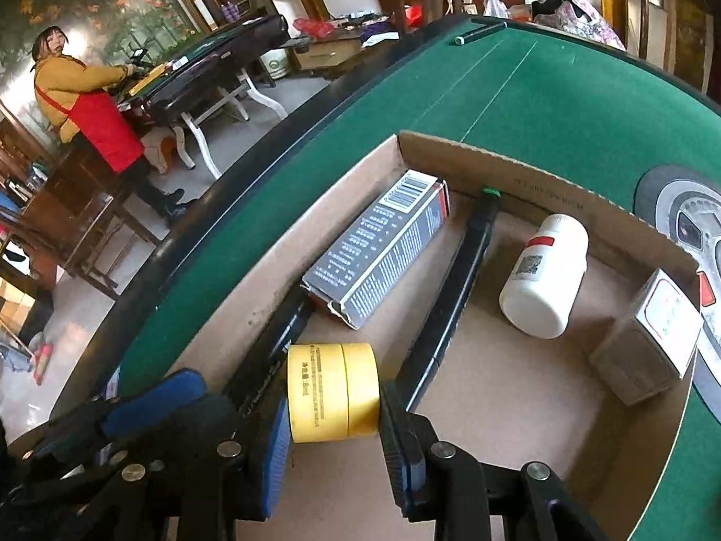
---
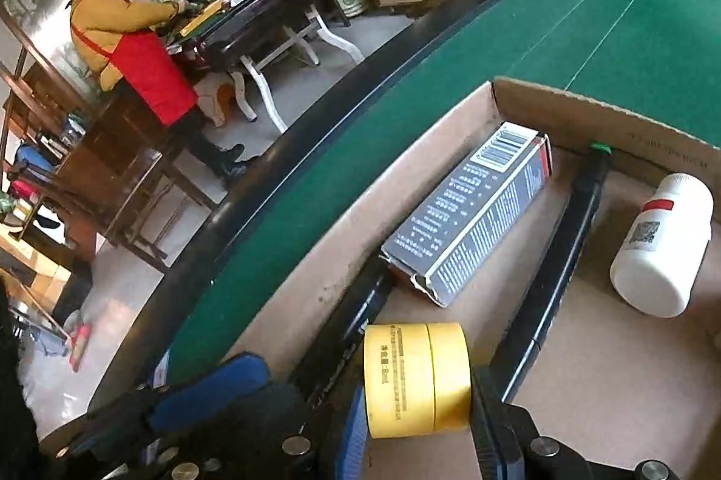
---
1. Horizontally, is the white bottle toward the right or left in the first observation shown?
right
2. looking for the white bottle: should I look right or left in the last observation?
right
